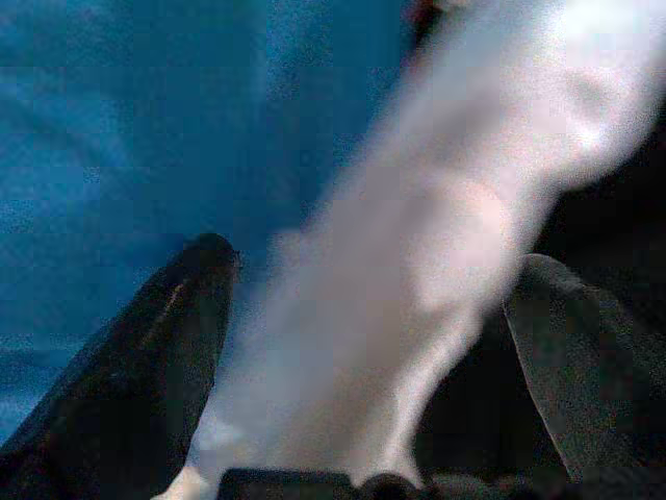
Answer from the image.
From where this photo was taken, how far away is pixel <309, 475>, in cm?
5.8 centimeters

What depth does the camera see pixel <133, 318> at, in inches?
2.7 inches

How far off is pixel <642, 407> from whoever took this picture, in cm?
6.2 centimeters

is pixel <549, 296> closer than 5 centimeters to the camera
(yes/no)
no

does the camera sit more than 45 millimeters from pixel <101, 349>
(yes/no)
yes

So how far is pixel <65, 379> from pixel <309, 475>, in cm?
3.8 centimeters

